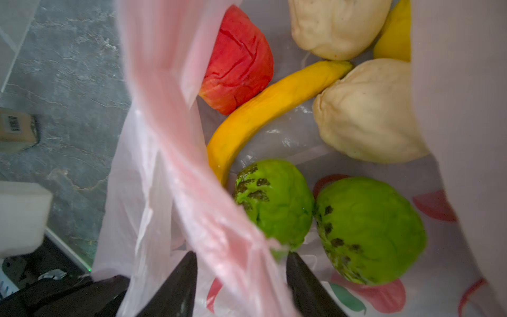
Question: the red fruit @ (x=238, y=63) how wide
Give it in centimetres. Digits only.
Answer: 5.5

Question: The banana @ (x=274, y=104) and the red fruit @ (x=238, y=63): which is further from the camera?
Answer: banana

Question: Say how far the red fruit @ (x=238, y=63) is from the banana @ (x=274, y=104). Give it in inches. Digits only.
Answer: 1.8

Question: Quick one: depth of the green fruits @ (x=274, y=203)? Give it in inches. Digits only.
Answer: 4.8

